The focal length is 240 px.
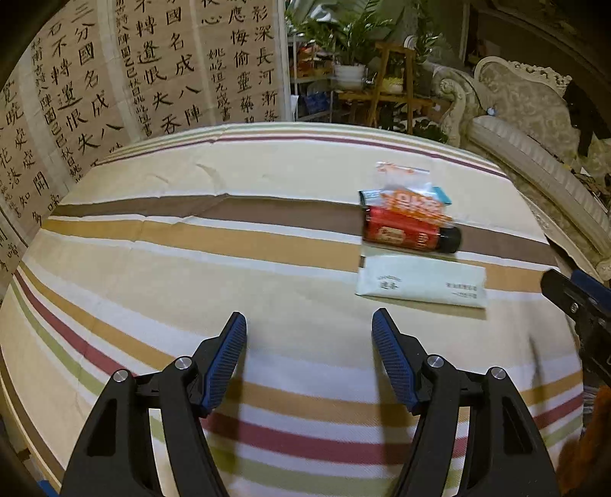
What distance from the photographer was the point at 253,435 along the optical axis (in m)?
0.087

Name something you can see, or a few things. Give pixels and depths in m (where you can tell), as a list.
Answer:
- black cap [450, 240]: 0.138 m
- teal box [443, 195]: 0.188 m
- orange-and-clear wrapper [411, 195]
- striped tablecloth [191, 237]: 0.164 m
- pale green flat packet [422, 281]: 0.130 m

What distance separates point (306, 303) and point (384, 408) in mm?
72

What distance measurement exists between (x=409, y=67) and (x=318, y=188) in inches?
43.44

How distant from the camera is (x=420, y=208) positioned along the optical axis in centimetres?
13.6

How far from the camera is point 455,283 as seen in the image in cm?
12.5

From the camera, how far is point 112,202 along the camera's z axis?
0.209 m

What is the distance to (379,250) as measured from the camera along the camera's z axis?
0.152 meters

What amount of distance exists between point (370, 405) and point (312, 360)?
0.038 meters

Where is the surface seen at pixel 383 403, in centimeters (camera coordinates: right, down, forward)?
(3.7, 7.2, 9.6)

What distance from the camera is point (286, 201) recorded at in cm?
18.5

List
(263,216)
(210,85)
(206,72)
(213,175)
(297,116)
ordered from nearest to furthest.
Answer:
1. (263,216)
2. (213,175)
3. (206,72)
4. (210,85)
5. (297,116)

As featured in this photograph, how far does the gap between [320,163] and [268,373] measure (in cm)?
19.2

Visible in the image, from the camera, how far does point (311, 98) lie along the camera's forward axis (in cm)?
111.0

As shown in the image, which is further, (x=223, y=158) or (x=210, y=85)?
(x=210, y=85)

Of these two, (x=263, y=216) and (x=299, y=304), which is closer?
(x=299, y=304)

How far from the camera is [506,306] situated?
0.394 ft

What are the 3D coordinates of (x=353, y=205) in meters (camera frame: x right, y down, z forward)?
(0.036, -0.041, 0.181)
